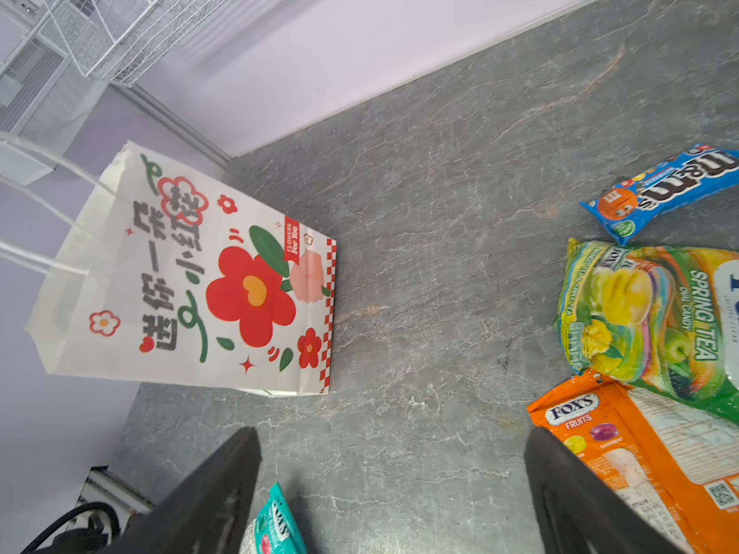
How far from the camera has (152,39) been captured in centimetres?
46.5

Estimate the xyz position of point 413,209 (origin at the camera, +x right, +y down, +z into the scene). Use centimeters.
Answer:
(6.5, -9.2, 44.3)

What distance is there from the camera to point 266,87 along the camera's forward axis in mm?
686

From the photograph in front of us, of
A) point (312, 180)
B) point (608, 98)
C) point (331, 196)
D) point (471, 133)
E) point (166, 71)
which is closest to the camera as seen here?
point (608, 98)

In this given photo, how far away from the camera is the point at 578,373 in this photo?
0.806 feet

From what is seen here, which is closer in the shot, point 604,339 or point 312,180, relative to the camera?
point 604,339

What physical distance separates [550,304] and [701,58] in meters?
0.293

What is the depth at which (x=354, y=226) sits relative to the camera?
50.4 cm

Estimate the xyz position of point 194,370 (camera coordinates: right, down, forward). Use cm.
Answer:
(-15.1, 7.6, 28.8)

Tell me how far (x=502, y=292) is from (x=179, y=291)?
0.313 m

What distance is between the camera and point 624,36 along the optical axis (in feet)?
1.157

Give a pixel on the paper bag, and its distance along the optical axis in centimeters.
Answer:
(191,287), 29.6 centimeters

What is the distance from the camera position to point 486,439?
29.4cm

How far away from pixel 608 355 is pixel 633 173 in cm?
19.2

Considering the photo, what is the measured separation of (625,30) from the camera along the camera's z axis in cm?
35.4

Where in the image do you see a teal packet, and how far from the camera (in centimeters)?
(273,524), 36.4 centimeters

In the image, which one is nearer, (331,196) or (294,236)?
(294,236)

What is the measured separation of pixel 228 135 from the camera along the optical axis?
84.9 cm

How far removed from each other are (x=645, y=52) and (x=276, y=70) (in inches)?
24.23

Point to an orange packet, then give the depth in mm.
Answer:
(665,471), 197 mm
